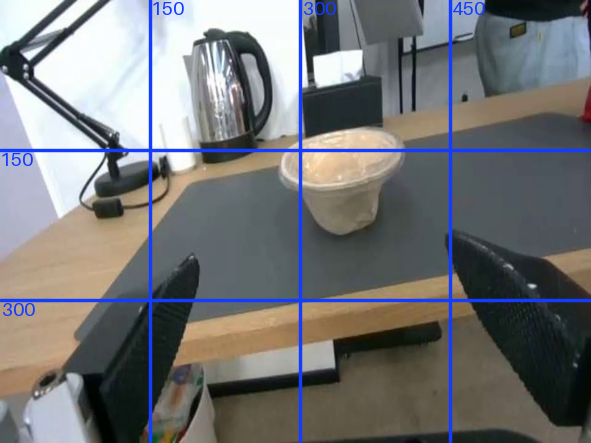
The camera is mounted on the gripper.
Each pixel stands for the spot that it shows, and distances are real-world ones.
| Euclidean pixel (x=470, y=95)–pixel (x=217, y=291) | 128.1 in |
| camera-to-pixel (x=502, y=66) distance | 46.4 in |
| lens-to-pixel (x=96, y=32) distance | 32.7 in |
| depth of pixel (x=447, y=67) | 111.9 in |
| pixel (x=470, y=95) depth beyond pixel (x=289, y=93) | 78.0 in |
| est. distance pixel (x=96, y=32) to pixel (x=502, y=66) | 55.8 in |
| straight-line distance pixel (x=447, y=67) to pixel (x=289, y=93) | 102.4 in |
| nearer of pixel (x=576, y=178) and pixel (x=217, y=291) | Pixel (x=217, y=291) |
